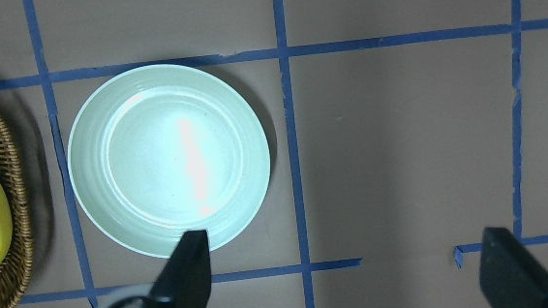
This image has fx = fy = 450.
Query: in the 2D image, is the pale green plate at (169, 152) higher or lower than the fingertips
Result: Higher.
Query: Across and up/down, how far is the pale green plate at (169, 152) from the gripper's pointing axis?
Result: 16.4 cm to the left; 4.6 cm down.
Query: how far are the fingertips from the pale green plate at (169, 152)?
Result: 34.4 cm.
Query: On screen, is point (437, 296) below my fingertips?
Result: Yes.
